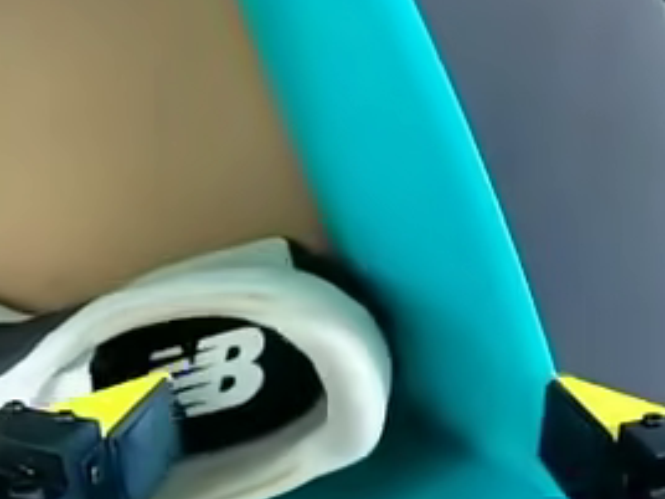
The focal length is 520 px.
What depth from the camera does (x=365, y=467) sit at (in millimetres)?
208

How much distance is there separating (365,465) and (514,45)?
0.247m

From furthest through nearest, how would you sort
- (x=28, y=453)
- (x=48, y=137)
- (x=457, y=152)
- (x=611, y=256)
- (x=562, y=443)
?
(x=611, y=256) → (x=48, y=137) → (x=457, y=152) → (x=562, y=443) → (x=28, y=453)

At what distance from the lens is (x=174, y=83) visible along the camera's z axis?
23.0 cm

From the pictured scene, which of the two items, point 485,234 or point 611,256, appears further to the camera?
point 611,256

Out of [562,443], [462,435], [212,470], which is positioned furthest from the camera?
[462,435]

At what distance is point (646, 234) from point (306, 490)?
10.50 inches

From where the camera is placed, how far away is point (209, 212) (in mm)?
236

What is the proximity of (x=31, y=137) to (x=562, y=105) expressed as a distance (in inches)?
11.75

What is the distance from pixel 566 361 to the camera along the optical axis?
0.941 ft

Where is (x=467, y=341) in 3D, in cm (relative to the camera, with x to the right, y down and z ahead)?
(4.1, 2.8, 15.3)

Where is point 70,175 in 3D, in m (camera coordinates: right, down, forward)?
(-0.122, -0.032, 0.220)

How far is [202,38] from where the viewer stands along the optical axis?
23.3cm

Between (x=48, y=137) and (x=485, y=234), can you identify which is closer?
(x=485, y=234)

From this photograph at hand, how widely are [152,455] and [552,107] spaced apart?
0.939 ft

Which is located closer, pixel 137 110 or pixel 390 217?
pixel 390 217

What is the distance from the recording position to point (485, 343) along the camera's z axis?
14.3 cm

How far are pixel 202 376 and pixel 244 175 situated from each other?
96 mm

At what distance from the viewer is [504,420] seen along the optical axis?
15.0cm

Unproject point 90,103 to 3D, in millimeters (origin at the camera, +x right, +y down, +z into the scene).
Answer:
(-115, -66, 221)

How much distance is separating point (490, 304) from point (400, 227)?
0.046 m

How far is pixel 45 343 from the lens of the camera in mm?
137

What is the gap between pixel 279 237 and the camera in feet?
0.793
